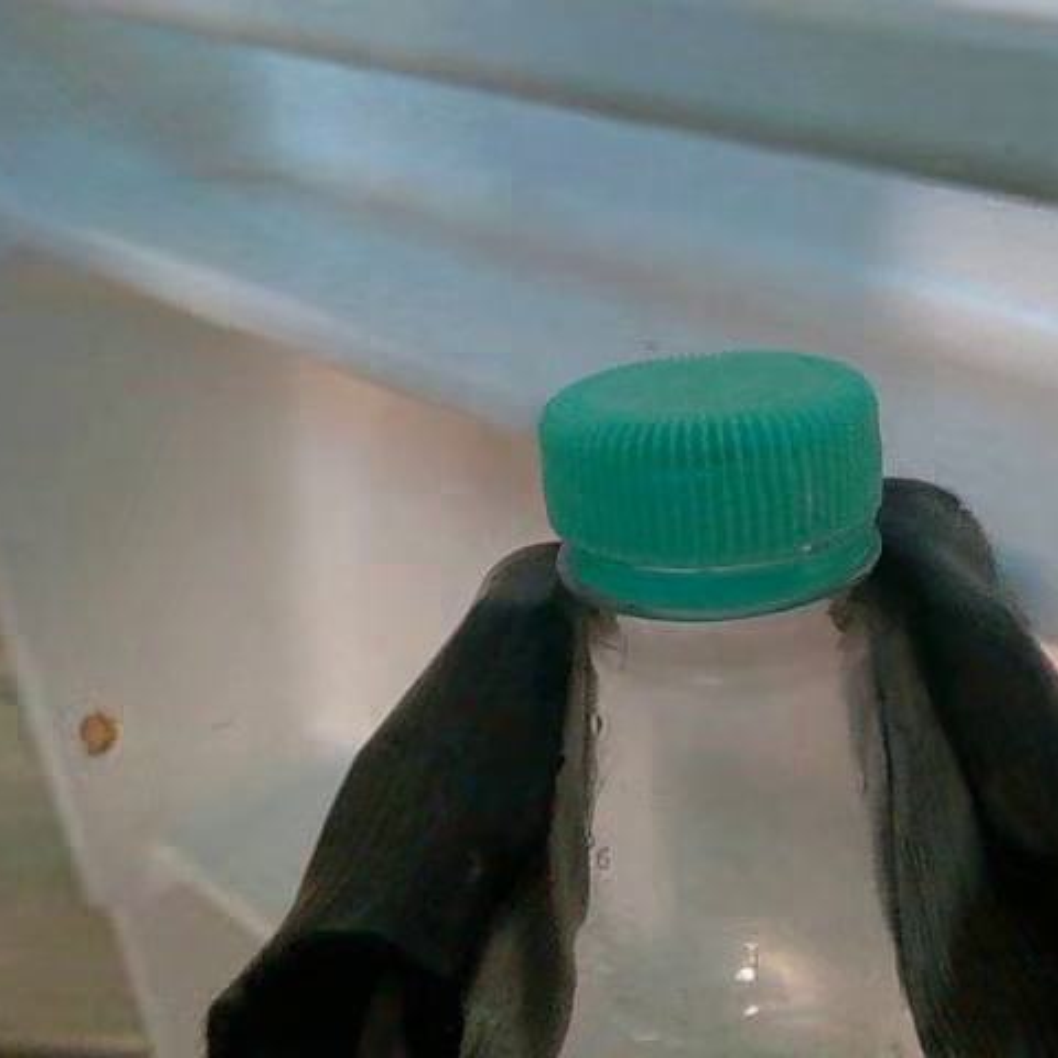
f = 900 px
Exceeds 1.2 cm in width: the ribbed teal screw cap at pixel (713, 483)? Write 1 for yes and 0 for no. 1
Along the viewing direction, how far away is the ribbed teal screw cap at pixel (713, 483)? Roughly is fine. 7 cm
